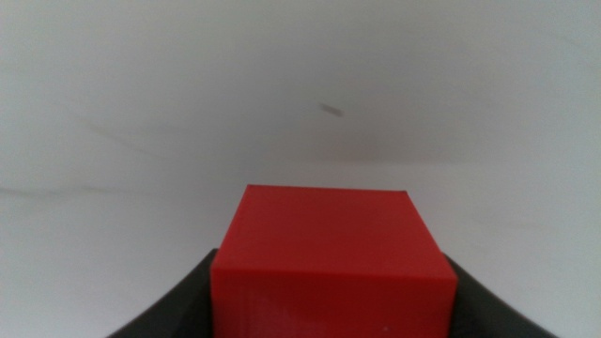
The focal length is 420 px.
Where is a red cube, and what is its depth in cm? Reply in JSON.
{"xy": [331, 268], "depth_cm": 9.3}
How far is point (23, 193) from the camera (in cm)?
19.5
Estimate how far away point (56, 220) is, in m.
0.20
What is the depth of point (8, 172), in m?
0.19
